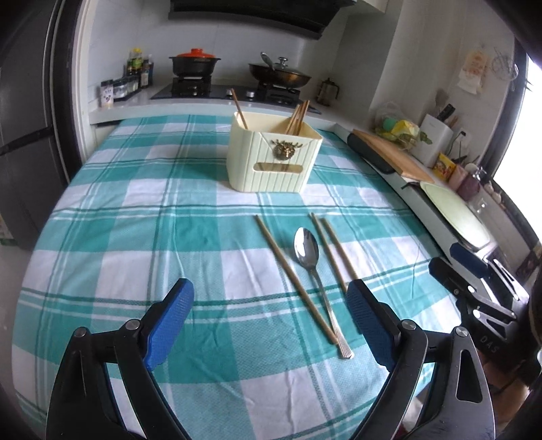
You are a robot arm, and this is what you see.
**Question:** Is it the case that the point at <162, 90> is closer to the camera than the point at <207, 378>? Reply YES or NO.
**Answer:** NO

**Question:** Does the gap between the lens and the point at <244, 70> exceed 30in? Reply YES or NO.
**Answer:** YES

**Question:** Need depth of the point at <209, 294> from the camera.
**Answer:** The point at <209, 294> sits about 9.4in away.

